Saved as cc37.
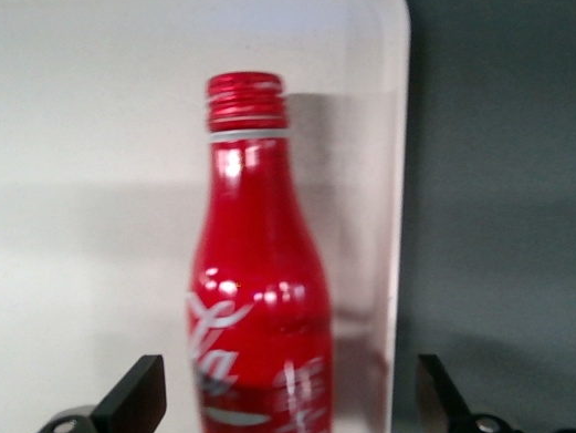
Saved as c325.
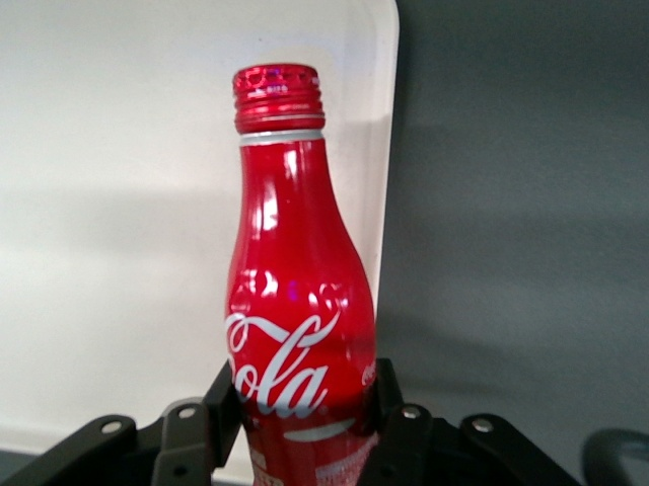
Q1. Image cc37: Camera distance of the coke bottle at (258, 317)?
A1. roughly 140 mm

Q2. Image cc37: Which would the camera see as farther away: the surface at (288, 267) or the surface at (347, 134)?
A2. the surface at (347, 134)

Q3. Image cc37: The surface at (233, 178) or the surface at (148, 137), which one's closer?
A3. the surface at (233, 178)

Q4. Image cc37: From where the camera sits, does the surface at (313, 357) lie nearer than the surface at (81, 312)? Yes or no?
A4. yes

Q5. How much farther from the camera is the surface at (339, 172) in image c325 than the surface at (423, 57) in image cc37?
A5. 28 mm

